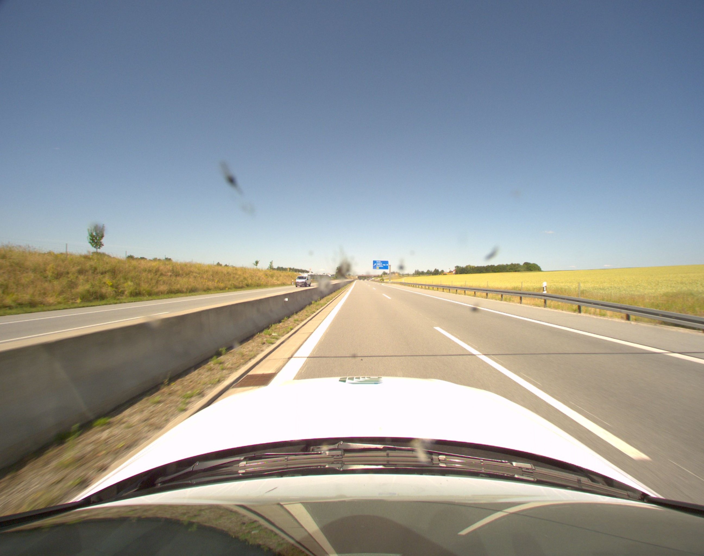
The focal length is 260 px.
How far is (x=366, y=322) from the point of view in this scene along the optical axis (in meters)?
9.14

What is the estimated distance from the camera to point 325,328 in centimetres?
808

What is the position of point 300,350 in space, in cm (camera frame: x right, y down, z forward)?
(-120, 157, 564)

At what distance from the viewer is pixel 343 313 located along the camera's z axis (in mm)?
11618

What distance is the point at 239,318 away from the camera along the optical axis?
6540 millimetres

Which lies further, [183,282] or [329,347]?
[183,282]

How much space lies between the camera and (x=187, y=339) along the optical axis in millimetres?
4540

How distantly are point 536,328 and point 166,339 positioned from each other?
9.00 m

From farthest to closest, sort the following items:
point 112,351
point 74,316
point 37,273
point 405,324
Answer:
point 37,273
point 74,316
point 405,324
point 112,351

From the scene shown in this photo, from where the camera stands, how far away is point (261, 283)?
51.0 m

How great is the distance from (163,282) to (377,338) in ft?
92.6

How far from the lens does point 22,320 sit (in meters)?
9.31

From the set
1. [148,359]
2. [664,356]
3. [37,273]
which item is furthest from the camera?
[37,273]

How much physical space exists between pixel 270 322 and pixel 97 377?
207 inches

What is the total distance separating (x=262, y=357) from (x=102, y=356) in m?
2.54

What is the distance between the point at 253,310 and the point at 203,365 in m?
2.93

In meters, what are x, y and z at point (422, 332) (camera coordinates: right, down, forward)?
(1.83, 1.54, 7.37)

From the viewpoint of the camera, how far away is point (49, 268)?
17.3 meters

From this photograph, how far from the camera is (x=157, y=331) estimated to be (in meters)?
3.88

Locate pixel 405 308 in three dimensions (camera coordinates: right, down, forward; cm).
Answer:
(244, 159, 1313)

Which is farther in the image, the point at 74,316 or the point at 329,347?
the point at 74,316

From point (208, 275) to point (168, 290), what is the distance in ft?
35.0

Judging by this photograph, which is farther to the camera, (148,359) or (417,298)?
(417,298)
